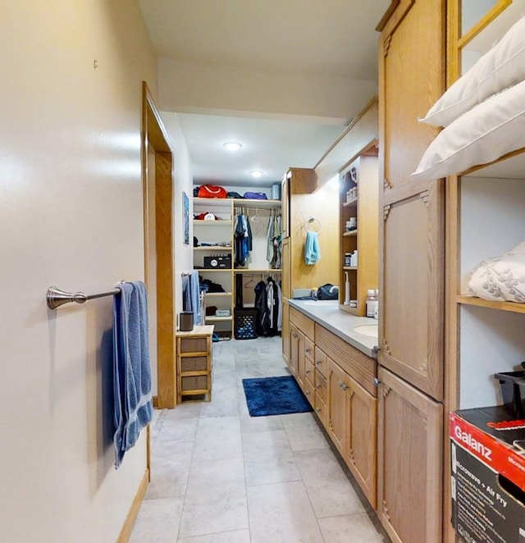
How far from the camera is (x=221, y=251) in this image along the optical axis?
538 cm

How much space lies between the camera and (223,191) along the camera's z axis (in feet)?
16.6

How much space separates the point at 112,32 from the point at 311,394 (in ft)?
8.39

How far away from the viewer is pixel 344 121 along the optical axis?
2381mm

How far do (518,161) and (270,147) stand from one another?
314 cm

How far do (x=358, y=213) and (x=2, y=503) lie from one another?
242 centimetres

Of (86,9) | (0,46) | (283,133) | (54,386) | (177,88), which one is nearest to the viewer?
(0,46)

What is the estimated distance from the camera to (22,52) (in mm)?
675

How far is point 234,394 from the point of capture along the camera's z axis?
9.58ft

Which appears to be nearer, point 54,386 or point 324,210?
point 54,386

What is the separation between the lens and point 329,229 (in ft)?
11.8

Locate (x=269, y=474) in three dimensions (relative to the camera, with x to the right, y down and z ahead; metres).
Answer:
(0.04, 1.23, 1.80)

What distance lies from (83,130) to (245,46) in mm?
1438

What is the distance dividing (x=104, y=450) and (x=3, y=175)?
1.04 metres

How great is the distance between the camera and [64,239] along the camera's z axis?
858 mm

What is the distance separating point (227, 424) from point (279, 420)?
0.42 m

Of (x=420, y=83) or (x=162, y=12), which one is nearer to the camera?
(x=420, y=83)

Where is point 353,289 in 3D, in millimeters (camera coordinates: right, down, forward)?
(822, 158, 2672)

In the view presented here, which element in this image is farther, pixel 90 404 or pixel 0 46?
pixel 90 404

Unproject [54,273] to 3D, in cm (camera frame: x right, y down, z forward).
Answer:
(-57, 1, 81)

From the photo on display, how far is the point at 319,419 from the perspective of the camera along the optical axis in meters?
2.34

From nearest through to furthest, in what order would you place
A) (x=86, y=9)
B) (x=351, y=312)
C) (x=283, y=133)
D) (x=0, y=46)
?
(x=0, y=46) < (x=86, y=9) < (x=351, y=312) < (x=283, y=133)

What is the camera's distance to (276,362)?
384 centimetres
